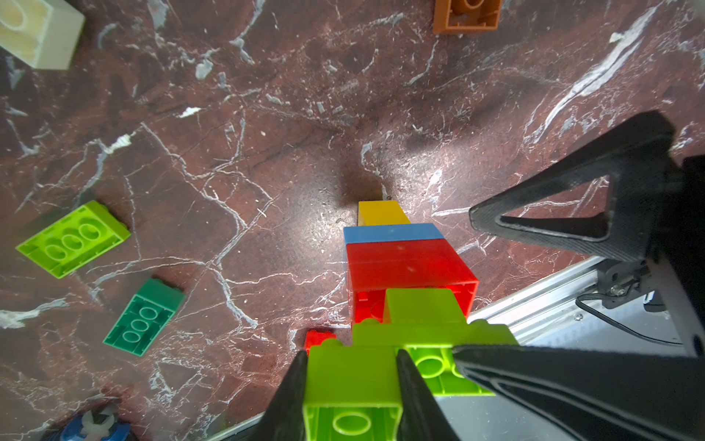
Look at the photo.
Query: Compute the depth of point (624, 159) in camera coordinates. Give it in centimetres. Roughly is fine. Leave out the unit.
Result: 10
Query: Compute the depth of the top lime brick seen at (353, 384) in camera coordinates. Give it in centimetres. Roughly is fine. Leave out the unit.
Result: 8
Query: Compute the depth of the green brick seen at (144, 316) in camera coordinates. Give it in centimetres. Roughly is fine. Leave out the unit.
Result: 20
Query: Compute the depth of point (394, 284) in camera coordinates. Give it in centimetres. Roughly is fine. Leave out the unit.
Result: 12
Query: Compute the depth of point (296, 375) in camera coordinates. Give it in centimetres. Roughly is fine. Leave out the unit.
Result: 8
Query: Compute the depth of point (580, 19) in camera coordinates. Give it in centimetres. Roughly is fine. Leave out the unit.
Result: 17
